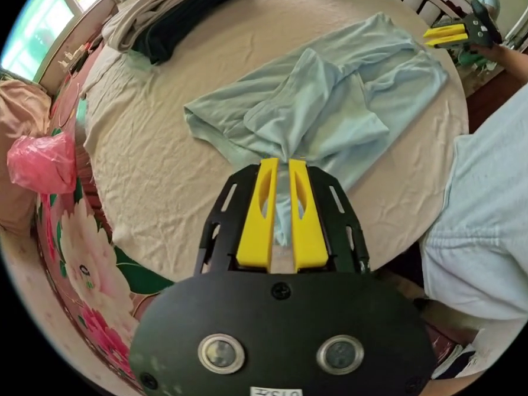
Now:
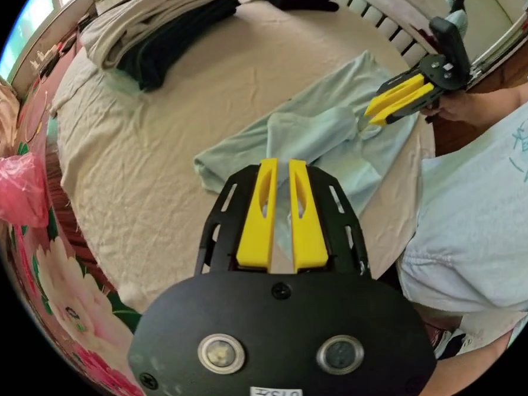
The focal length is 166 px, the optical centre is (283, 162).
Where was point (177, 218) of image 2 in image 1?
[166, 165]
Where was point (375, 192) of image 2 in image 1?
[385, 152]
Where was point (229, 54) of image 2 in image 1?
[230, 26]
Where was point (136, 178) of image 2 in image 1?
[141, 133]
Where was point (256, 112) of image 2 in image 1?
[249, 68]
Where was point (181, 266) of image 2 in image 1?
[163, 208]
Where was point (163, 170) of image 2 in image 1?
[162, 124]
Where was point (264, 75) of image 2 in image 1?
[261, 38]
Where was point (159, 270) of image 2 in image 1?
[145, 213]
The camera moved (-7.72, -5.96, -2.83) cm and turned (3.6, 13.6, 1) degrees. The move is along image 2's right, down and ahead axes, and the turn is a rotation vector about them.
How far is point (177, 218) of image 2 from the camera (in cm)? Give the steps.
Match in image 1: (166, 165)
Lens distortion: too large to triangulate
Depth ≈ 19.7 cm
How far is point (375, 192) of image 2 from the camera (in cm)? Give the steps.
Match in image 1: (385, 152)
Lens distortion: too large to triangulate
Depth ≈ 28.9 cm
